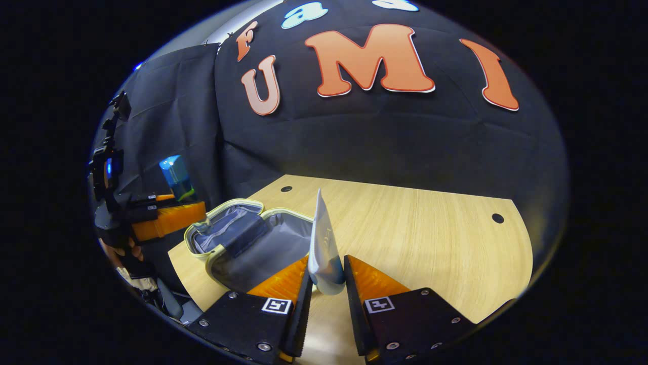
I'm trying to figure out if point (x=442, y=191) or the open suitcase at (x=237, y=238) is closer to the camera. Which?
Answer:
the open suitcase at (x=237, y=238)
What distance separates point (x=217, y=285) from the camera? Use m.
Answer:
0.277 m
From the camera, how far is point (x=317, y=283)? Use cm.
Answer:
10.5 cm
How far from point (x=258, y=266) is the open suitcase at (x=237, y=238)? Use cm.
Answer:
10.1 cm
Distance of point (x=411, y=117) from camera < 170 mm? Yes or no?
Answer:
no
